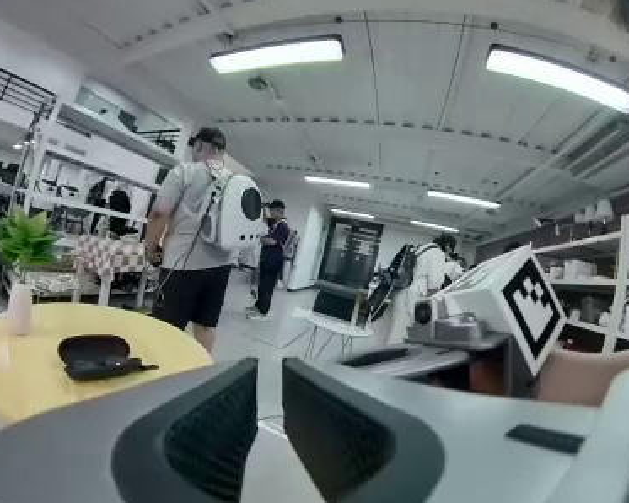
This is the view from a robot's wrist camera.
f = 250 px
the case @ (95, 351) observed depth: 41.4 cm.
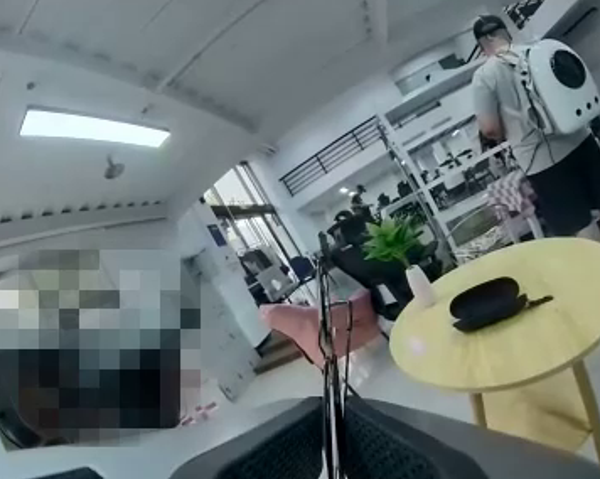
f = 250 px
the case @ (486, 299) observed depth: 47.8 cm.
